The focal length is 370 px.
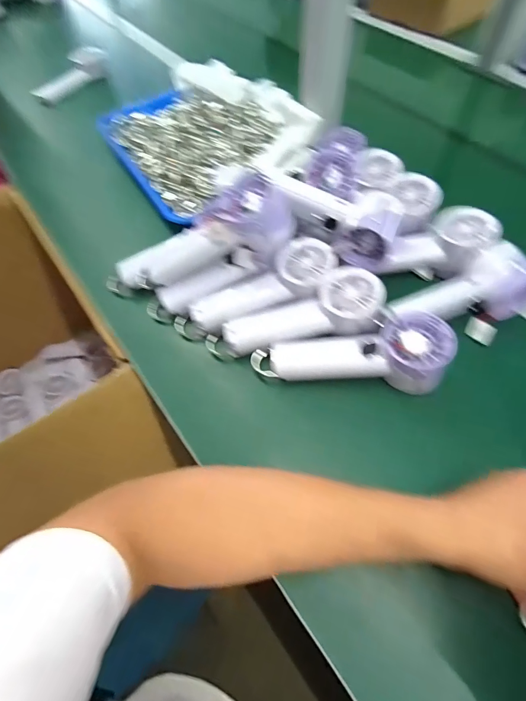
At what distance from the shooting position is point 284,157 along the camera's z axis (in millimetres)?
512

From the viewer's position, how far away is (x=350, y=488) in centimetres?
30.2

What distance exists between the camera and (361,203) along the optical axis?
1.396 feet

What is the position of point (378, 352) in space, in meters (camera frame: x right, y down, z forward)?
(0.119, 0.002, 0.383)

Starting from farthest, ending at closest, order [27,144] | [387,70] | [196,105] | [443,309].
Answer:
[387,70]
[27,144]
[196,105]
[443,309]

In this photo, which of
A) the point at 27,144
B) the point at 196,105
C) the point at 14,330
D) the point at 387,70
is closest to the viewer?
the point at 196,105

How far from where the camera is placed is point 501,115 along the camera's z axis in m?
0.77

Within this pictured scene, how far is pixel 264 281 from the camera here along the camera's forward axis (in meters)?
0.45

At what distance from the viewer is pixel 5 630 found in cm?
19.6

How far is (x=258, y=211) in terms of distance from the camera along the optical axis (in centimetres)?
40.3

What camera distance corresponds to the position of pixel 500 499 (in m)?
0.27

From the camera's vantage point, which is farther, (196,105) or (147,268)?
(196,105)

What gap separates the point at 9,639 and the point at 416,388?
0.36m

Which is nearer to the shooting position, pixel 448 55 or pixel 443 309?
pixel 443 309

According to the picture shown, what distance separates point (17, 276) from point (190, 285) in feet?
2.74

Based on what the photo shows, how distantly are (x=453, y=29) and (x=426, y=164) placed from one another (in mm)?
262

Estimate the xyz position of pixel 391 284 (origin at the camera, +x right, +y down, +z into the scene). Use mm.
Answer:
(166, -85, 481)

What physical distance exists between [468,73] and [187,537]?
978mm

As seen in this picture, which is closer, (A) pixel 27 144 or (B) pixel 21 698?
(B) pixel 21 698

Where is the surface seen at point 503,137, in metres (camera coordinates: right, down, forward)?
(0.509, -0.450, 0.789)

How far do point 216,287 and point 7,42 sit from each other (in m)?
1.27

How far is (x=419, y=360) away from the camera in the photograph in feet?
1.18

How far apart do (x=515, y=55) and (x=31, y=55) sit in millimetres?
1369
